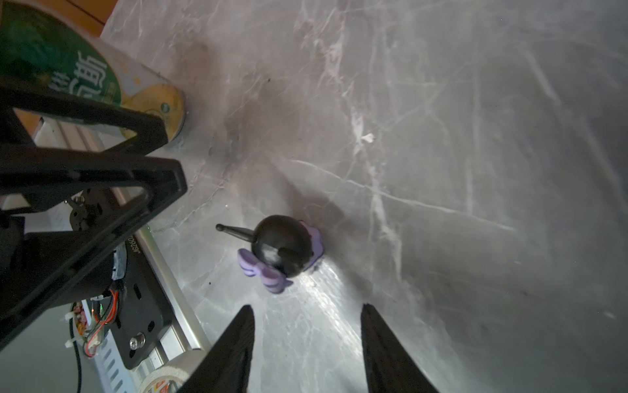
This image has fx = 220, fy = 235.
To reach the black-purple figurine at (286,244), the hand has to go left.
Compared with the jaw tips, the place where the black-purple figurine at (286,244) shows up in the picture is higher.
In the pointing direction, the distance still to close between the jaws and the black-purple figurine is 3 centimetres.
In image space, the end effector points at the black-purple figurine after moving up.
